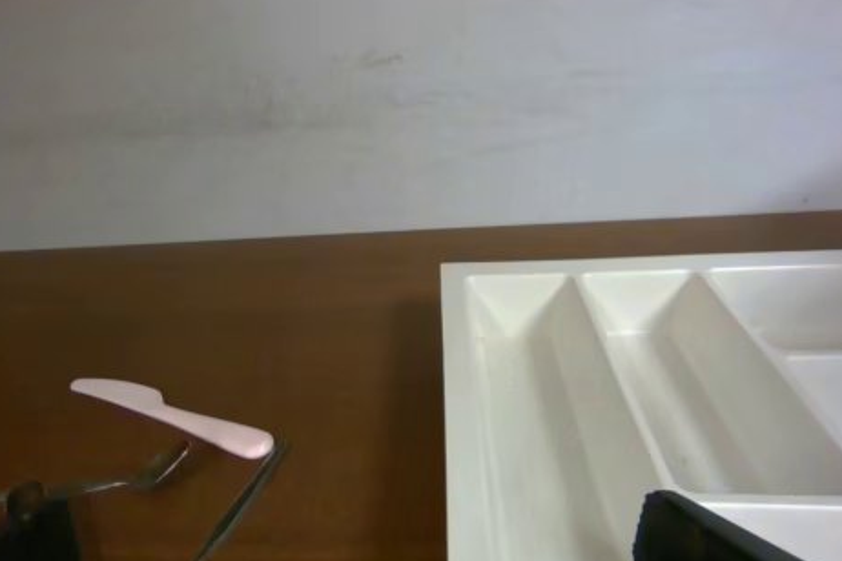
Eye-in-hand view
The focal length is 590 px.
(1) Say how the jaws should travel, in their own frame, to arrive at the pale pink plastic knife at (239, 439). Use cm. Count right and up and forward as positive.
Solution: -7.4, -15.4, 22.0
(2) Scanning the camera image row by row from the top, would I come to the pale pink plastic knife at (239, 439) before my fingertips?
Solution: yes
